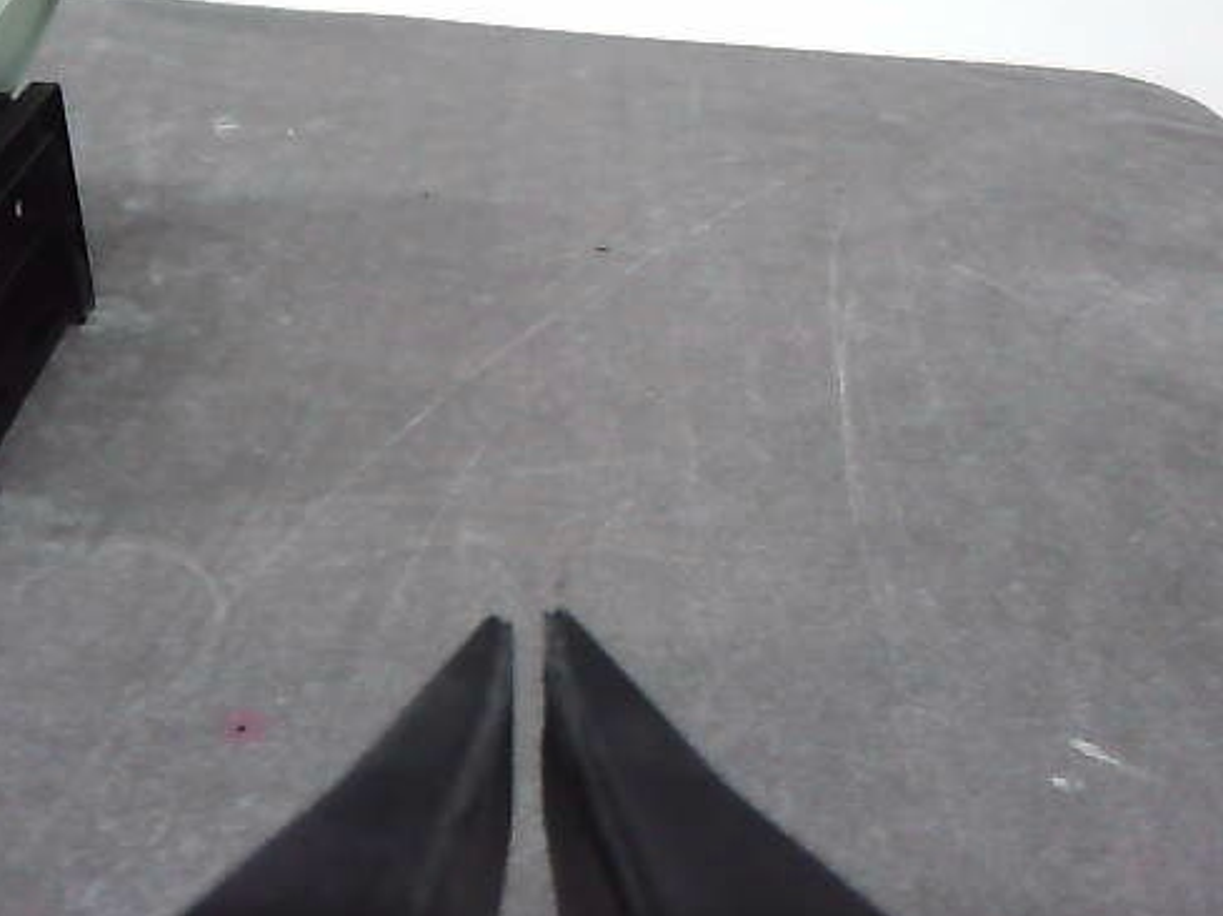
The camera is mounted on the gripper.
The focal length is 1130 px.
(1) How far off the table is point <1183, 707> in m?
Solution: 0.000
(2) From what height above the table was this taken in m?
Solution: 0.207
